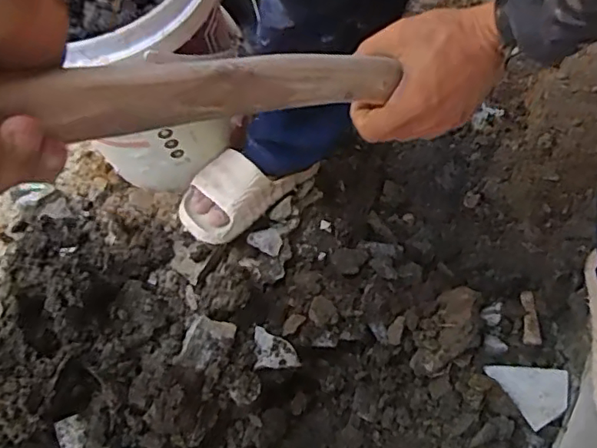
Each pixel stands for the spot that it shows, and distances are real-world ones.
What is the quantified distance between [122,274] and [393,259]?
466 millimetres

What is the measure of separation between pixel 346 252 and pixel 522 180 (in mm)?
388

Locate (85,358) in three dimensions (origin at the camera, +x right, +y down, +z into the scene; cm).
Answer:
(-30.5, 19.4, 82.0)

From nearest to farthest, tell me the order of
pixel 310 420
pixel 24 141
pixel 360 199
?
pixel 24 141 < pixel 310 420 < pixel 360 199

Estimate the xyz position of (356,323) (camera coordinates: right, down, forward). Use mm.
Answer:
(98, 169, 941)

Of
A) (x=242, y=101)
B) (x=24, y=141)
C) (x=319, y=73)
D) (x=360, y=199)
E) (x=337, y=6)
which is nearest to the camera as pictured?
(x=24, y=141)

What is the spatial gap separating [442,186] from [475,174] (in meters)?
0.07

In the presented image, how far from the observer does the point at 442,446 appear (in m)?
0.85

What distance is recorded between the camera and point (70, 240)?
0.96 meters

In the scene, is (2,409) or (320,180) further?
(320,180)

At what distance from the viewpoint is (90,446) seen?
2.620 feet

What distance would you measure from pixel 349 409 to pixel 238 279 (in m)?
0.32

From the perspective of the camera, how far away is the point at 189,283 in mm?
930

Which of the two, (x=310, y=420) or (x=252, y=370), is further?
(x=310, y=420)

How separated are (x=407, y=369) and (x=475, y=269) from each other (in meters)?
0.24

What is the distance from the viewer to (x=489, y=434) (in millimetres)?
818

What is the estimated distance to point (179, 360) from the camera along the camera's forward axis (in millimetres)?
854

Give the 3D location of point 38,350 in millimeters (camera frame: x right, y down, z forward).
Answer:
(-362, 178, 800)

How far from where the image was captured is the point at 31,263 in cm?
92.8

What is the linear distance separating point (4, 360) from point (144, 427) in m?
0.21

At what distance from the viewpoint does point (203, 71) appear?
1.130ft

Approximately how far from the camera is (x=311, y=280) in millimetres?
960
